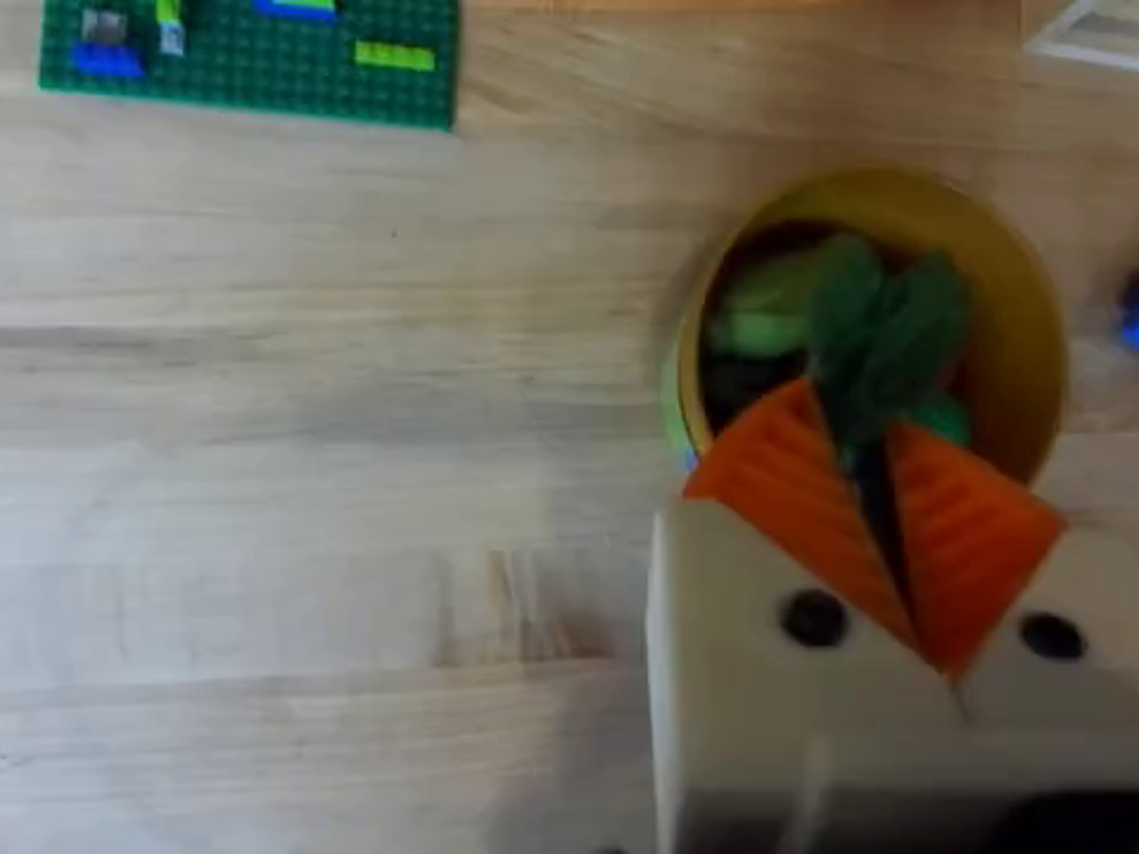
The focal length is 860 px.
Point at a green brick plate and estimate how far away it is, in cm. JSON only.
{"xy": [250, 55], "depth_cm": 37.7}
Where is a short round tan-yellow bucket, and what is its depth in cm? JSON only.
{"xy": [1004, 283], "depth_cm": 32.7}
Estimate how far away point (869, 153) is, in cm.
43.1
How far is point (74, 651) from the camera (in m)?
0.33
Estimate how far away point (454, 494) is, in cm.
36.8
